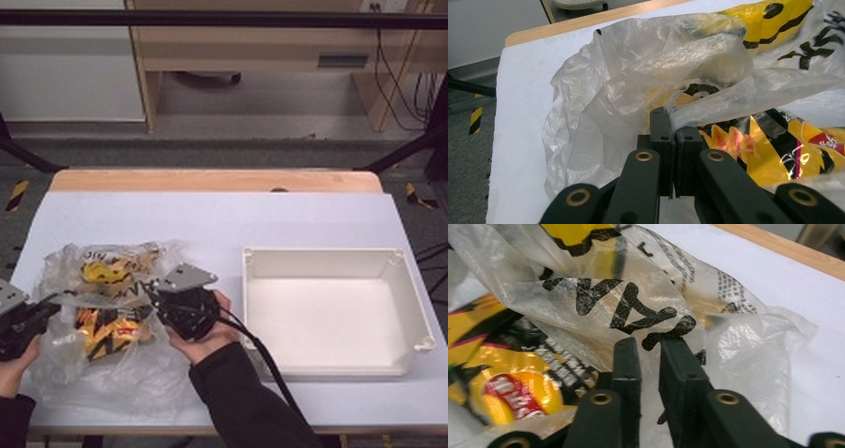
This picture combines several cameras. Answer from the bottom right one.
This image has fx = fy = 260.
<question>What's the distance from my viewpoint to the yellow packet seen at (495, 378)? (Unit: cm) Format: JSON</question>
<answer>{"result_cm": 13.3}</answer>
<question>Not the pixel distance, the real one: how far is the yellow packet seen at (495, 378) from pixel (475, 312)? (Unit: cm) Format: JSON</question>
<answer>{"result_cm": 5.4}</answer>
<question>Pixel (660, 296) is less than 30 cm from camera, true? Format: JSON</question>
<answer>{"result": true}</answer>
